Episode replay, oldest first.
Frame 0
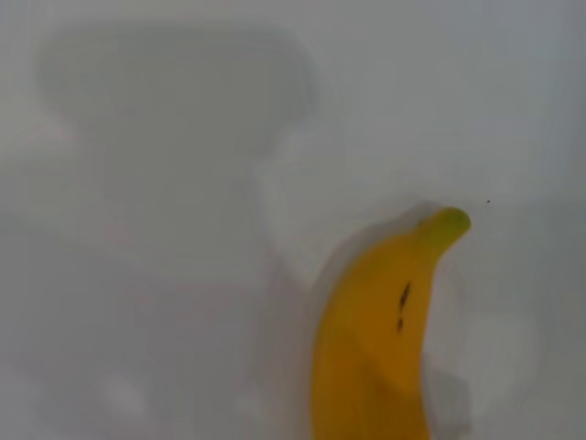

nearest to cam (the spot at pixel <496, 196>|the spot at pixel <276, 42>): The spot at pixel <276, 42>
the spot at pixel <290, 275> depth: 201 millimeters
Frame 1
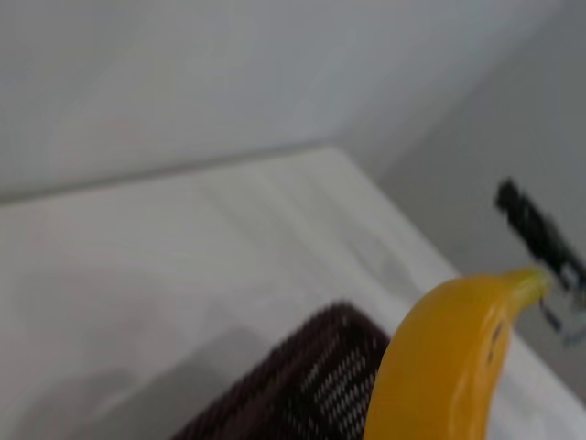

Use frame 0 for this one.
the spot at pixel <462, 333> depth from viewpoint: 223 millimeters
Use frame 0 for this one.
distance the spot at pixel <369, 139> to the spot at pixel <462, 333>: 86 millimeters
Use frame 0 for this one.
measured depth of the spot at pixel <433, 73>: 223 millimeters
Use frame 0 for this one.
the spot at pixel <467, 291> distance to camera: 225 millimeters
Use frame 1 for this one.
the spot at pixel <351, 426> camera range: 449 millimeters
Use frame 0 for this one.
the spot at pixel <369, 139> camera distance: 212 millimeters
